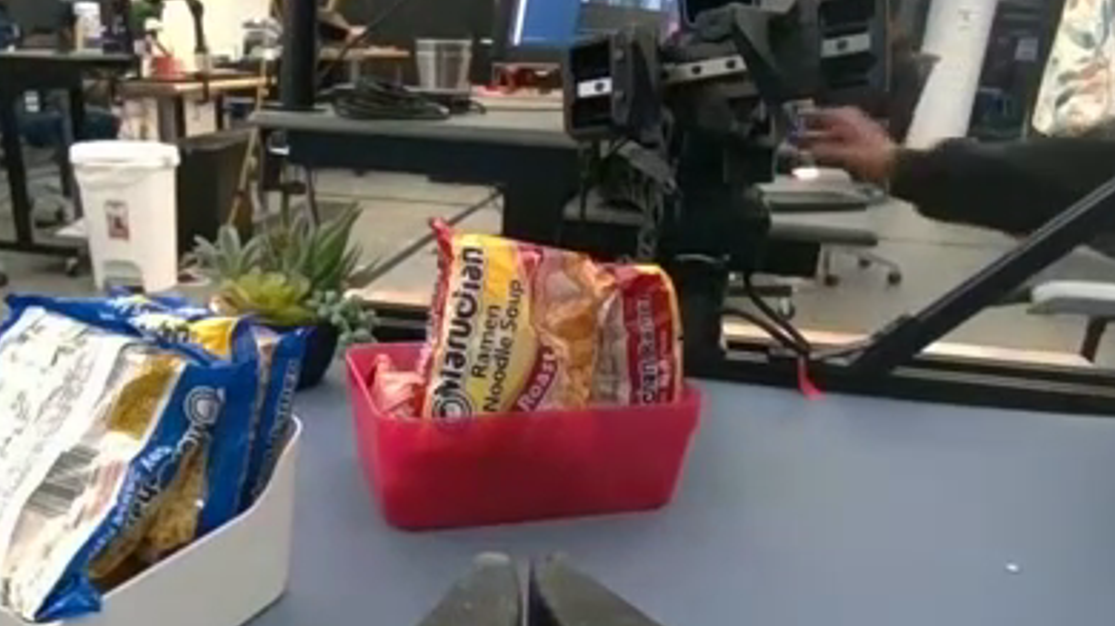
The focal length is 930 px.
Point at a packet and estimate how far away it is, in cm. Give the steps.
Location: (518, 295)
Opposite edges: (429, 322), (597, 343)
Size in the image = sqrt((597 - 429)^2 + (343 - 322)^2) = 169 px
Physical size ≈ 9.2 cm
Distance from the camera = focal length * physical size / size in the image = 930 * 9.2 / 169 = 50.6 cm
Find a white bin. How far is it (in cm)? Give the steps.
Location: (124, 167)
Opposite edges: (84, 215), (175, 215)
Size in the image = 175 - 84 = 91 px
Physical size ≈ 39.6 cm
Distance from the camera = focal length * physical size / size in the image = 930 * 39.6 / 91 = 404.7 cm
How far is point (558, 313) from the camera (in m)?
0.48
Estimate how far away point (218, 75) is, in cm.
474.1
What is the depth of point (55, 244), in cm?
433.4
